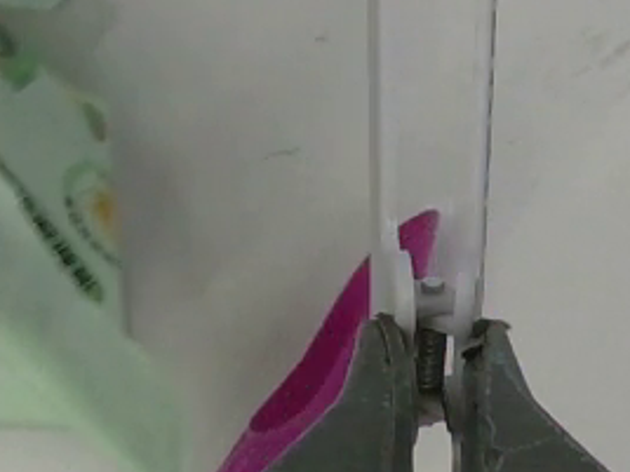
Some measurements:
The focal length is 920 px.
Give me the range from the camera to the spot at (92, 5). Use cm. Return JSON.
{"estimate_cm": 42.3}
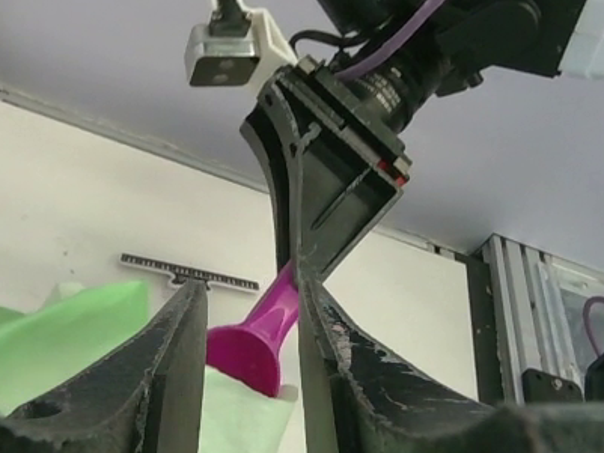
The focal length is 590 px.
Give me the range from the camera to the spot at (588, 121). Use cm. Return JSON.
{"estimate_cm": 69.4}
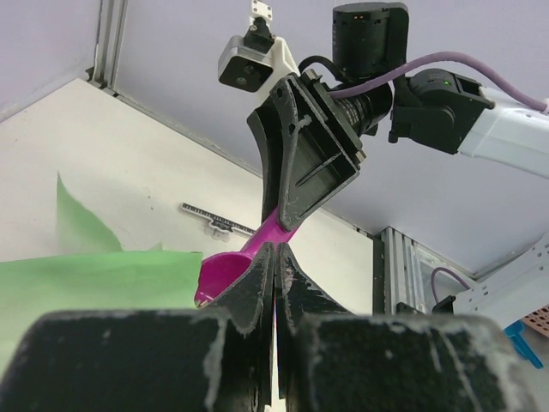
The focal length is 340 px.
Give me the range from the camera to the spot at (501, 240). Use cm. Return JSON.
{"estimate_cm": 79.2}
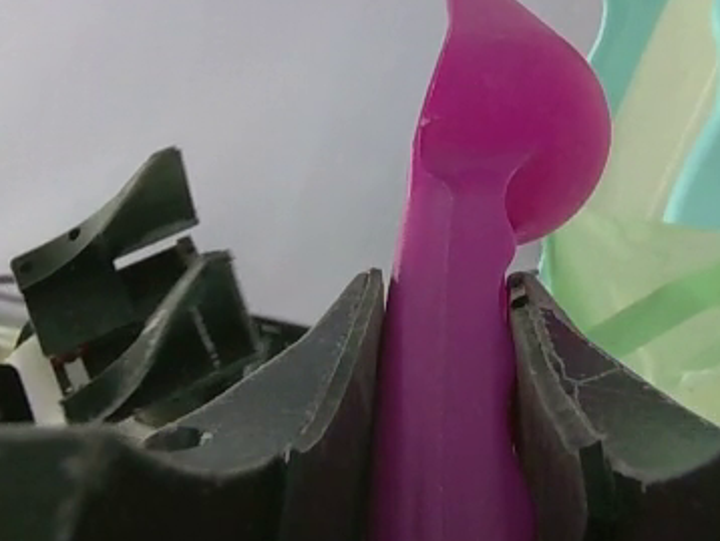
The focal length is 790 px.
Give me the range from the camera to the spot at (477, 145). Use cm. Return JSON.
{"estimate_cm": 16.4}
